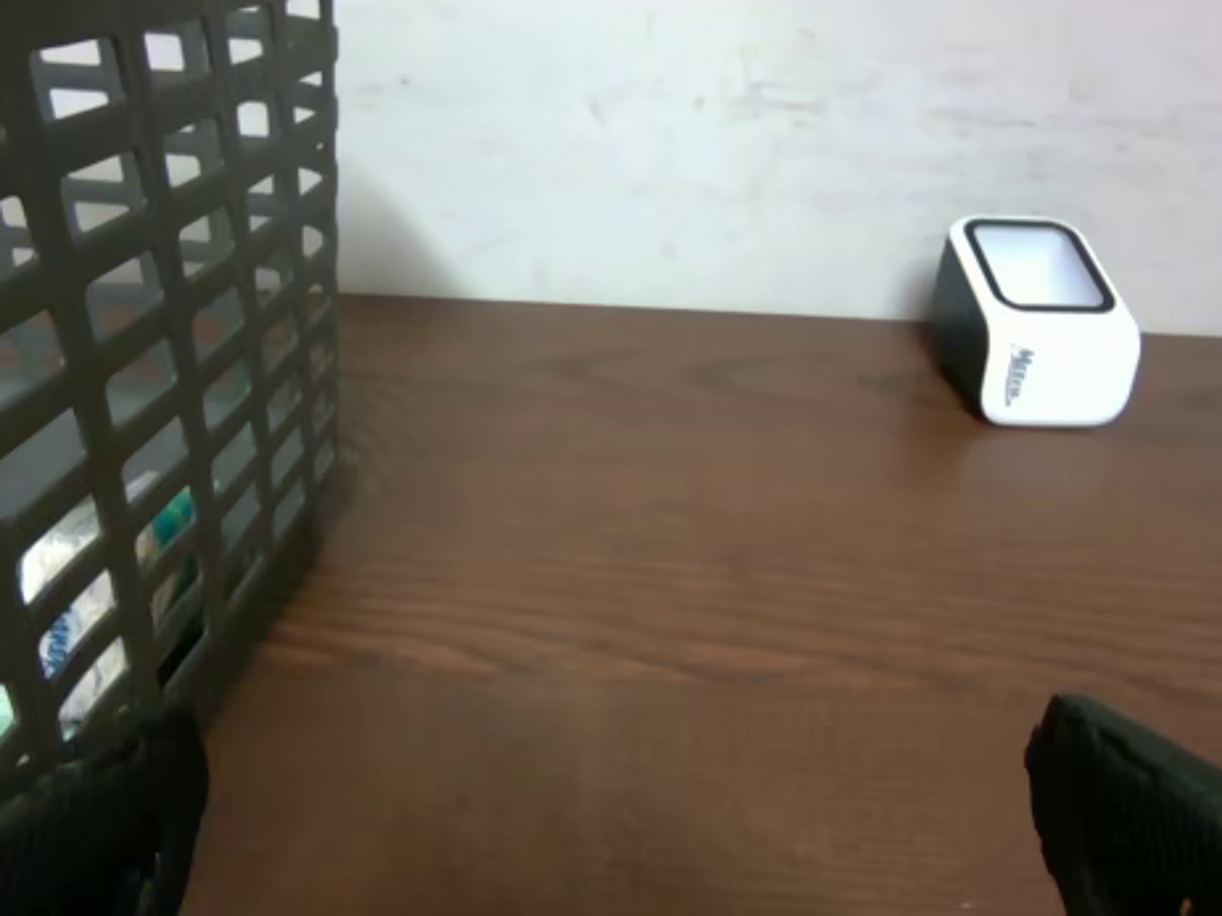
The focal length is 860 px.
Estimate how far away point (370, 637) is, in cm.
33.3
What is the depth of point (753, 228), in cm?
58.7
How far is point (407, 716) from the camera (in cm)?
30.2
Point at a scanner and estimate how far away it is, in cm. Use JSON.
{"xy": [1038, 323], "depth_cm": 46.5}
